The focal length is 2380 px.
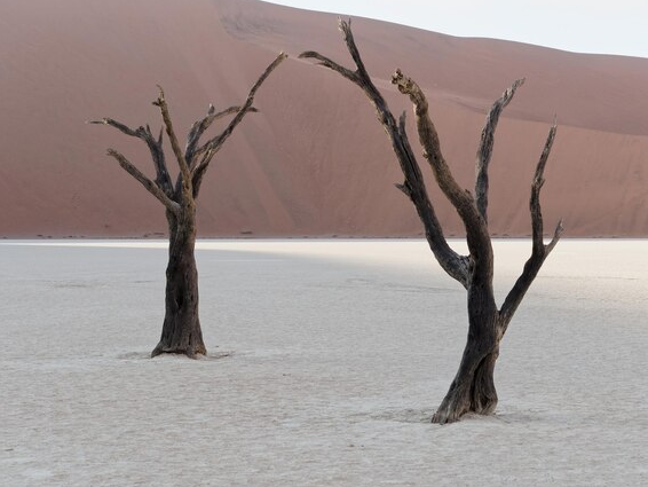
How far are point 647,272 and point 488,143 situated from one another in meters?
36.8

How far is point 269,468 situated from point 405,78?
1999 millimetres

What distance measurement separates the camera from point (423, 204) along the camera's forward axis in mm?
14262

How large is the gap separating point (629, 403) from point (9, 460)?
5.01 meters

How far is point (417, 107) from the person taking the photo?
12363 millimetres

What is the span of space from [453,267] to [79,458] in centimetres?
344

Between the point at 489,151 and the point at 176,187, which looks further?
the point at 176,187

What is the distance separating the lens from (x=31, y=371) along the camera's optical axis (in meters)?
18.5

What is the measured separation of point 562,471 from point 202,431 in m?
2.84

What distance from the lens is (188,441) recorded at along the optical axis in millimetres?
12842

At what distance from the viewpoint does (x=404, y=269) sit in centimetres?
5146

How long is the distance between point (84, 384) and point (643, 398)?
410 centimetres

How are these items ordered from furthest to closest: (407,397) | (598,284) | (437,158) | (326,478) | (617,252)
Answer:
(617,252) > (598,284) > (407,397) > (437,158) > (326,478)

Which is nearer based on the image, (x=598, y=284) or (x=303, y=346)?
(x=303, y=346)

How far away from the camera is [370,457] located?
1198 cm

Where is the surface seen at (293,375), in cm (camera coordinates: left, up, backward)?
(23, -101, -1818)

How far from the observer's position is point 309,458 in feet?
39.1

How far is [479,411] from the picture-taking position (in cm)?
1441

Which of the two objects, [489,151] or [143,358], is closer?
[489,151]

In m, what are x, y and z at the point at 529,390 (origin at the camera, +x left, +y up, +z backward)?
(-1.44, -1.03, -16.69)

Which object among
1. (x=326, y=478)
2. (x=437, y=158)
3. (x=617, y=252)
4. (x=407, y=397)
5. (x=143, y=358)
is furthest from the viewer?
(x=617, y=252)

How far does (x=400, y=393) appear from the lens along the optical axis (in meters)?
16.4

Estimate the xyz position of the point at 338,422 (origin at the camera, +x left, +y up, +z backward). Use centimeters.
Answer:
(-8, -105, -1405)
